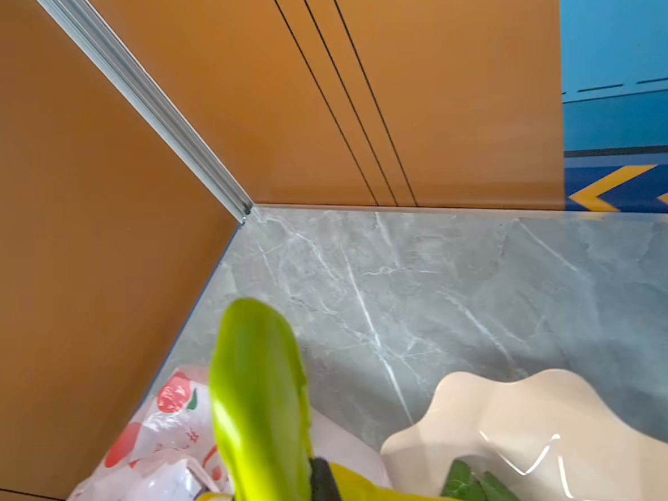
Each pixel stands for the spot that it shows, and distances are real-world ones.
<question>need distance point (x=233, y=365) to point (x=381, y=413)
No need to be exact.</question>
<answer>450 mm</answer>
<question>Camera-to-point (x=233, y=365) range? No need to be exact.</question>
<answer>65 mm</answer>
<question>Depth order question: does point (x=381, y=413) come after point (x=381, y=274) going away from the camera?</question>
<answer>No</answer>
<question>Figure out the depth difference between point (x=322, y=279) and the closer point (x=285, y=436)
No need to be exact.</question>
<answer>566 mm</answer>
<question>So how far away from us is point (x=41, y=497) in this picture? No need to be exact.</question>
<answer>578 mm</answer>
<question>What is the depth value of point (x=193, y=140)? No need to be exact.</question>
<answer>744 mm</answer>
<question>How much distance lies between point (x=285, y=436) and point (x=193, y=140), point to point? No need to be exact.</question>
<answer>766 mm</answer>
